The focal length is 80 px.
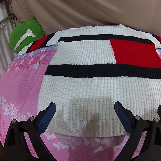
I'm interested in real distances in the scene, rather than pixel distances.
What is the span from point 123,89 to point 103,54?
14.2cm

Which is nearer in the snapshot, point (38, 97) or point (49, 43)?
point (38, 97)

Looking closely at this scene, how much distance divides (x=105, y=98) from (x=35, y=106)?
195 millimetres

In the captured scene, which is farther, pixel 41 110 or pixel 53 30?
pixel 53 30

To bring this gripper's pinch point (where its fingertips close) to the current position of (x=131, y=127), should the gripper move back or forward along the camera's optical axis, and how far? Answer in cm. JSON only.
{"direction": "back", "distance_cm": 7.1}

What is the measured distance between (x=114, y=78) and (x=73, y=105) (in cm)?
12.8

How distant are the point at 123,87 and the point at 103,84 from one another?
5.4 centimetres

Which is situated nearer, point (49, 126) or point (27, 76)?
point (49, 126)

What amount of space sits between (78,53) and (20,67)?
1.132 ft

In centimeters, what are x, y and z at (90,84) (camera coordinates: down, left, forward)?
(0.9, -2.6, 19.9)

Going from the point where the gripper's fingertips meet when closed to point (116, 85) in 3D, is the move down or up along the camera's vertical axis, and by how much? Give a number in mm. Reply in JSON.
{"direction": "up", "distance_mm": 24}

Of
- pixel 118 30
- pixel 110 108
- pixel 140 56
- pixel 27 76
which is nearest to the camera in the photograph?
pixel 110 108

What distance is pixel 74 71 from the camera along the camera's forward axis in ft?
0.76

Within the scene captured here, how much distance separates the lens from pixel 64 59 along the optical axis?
0.27 metres

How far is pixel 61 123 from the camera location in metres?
0.16

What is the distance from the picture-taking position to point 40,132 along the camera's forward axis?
63 millimetres

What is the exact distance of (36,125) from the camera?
65 millimetres

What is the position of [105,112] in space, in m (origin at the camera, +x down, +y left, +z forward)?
(0.070, -0.055, 0.153)

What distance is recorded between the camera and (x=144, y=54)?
0.21m

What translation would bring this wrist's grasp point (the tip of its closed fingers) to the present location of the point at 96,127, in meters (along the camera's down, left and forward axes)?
(0.064, -0.027, 0.009)

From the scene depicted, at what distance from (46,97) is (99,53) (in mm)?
225

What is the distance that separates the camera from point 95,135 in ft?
0.42

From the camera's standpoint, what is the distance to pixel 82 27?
0.40 metres

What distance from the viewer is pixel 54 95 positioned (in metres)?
0.20

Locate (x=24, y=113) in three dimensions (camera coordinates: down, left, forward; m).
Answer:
(0.105, 0.182, 0.180)

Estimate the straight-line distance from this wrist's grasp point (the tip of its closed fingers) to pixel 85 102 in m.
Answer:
0.05

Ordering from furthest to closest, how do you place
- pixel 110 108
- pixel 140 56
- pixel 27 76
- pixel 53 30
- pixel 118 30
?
pixel 53 30 > pixel 118 30 > pixel 27 76 > pixel 140 56 > pixel 110 108
